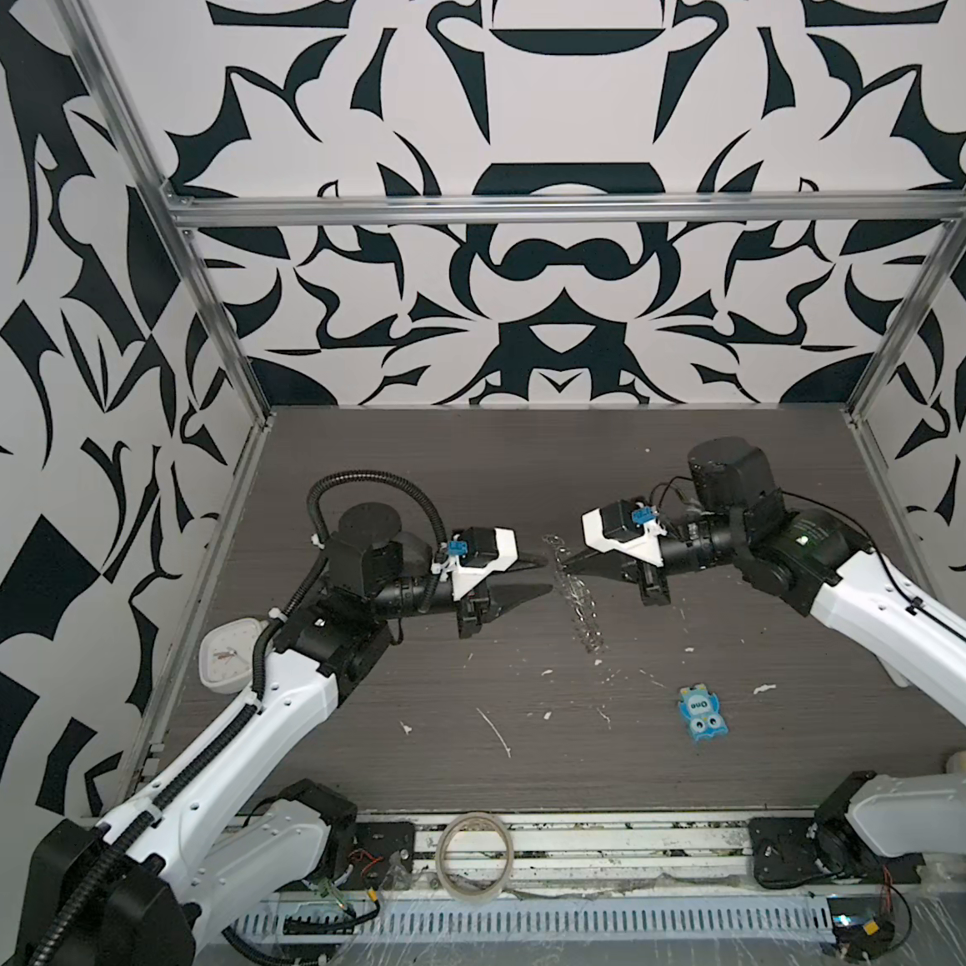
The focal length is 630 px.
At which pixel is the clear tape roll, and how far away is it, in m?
(468, 897), 0.714 m
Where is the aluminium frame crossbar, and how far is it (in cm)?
(178, 208), 92.8 cm
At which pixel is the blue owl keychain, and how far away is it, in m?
(701, 709), 0.850 m
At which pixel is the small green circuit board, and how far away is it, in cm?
(866, 923), 71.9 cm
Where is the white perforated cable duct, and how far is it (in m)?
(398, 918), 0.717 m
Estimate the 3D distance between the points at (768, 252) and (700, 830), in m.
0.855
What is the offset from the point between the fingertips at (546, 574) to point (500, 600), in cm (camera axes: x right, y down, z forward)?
-4.7, 1.7, -5.4
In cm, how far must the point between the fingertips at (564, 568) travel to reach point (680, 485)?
15.1
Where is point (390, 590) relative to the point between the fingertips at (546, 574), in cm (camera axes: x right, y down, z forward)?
-15.4, 0.5, -6.4
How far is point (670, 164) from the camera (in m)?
0.913
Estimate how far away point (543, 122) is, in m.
0.870
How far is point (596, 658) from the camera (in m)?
0.914
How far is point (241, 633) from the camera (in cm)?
90.0
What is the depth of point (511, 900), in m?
0.727
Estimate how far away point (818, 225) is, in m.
0.991
